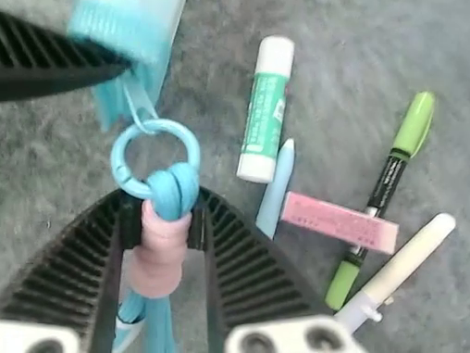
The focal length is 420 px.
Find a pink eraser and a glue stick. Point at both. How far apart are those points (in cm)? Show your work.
Pink eraser: at (373, 233), depth ≈ 22.0 cm
Glue stick: at (276, 49), depth ≈ 23.6 cm
Gap in the image plane ≈ 11.0 cm
Depth gap = 23.6 − 22.0 = 1.6 cm
Total distance = √(gap in the image plane² + depth gap²) = √(11.0² + 1.6²) = 11.1 cm
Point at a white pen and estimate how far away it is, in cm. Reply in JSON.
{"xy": [363, 306], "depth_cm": 22.2}
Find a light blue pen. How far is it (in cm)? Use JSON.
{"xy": [270, 209], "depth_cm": 22.5}
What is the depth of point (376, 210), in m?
0.239
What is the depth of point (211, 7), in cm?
25.2
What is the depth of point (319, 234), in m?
0.237
